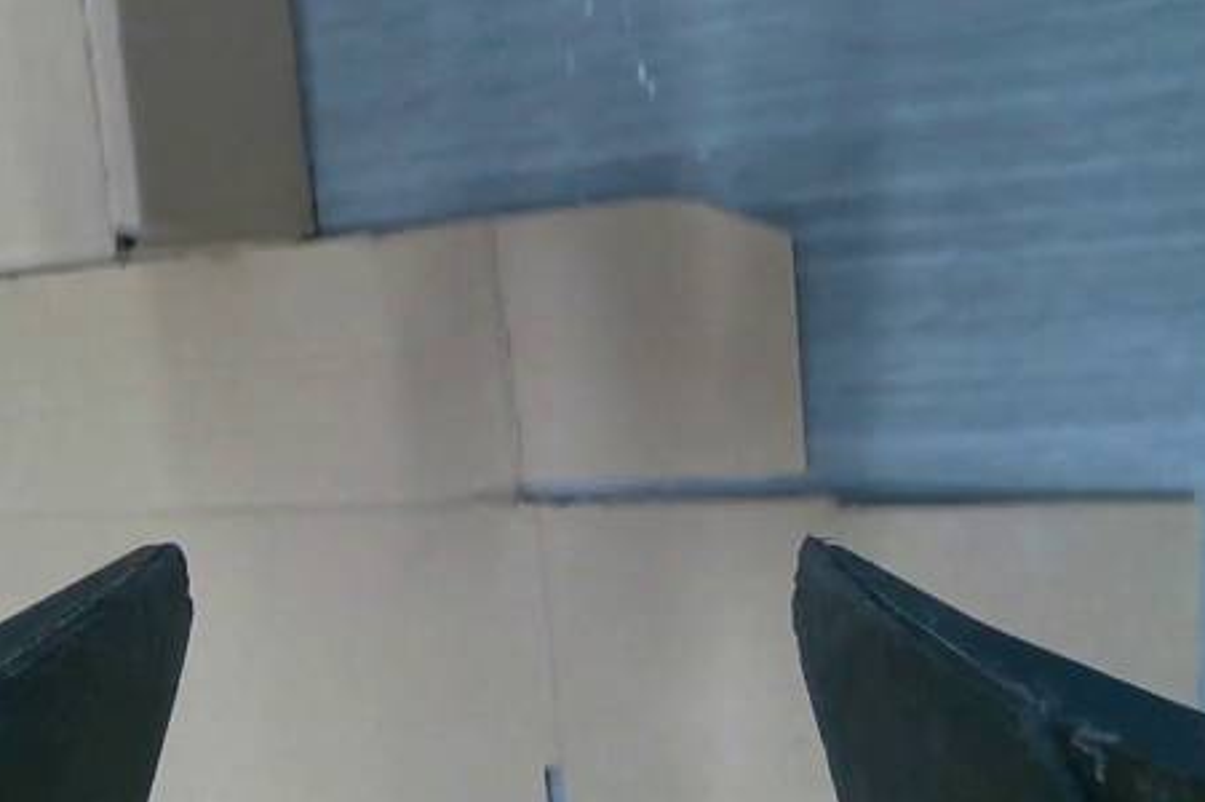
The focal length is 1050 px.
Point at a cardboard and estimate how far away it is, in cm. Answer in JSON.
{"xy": [650, 314], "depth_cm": 20.9}
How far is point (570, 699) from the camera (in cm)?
22.9
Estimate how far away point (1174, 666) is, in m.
0.190
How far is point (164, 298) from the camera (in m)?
0.244
